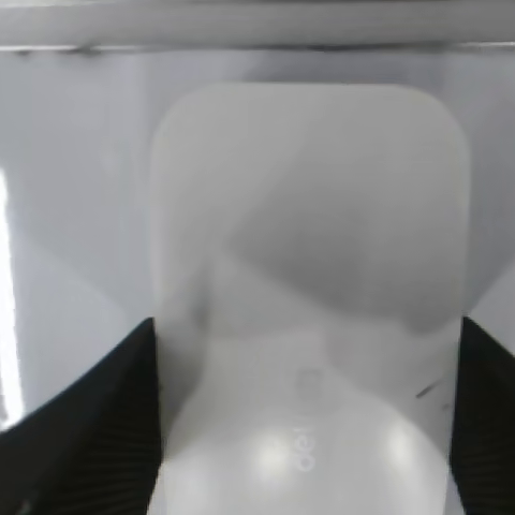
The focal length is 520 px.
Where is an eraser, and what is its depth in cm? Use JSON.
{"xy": [309, 291], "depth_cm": 10.0}
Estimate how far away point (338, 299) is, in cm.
10.0
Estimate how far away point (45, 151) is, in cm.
11.9
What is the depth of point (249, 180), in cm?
9.6
